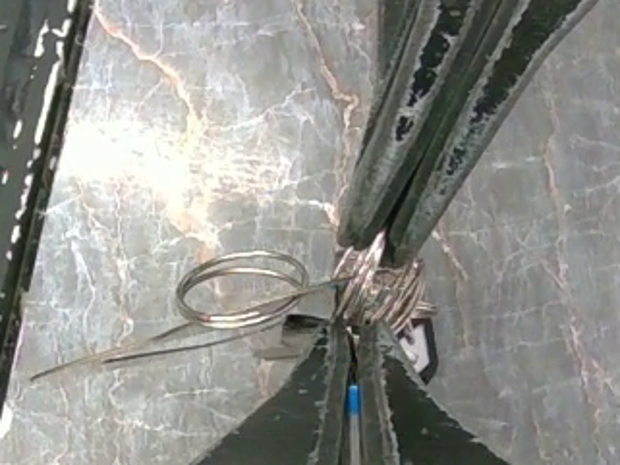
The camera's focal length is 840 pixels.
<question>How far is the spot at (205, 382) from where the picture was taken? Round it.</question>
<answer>About 32 cm</answer>
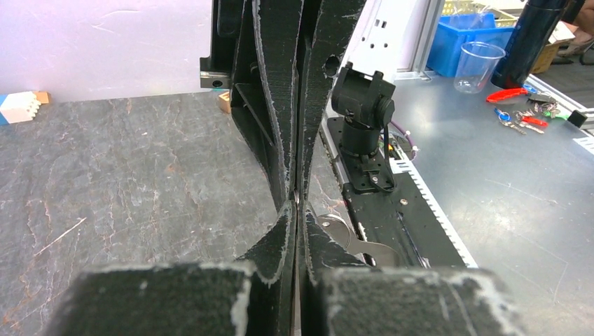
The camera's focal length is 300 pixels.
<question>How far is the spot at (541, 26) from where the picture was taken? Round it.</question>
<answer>About 64 cm</answer>
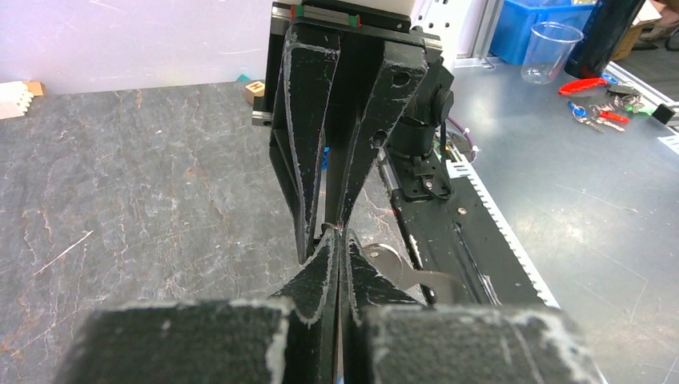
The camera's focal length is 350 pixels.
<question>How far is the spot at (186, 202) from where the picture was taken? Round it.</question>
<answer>About 45 cm</answer>
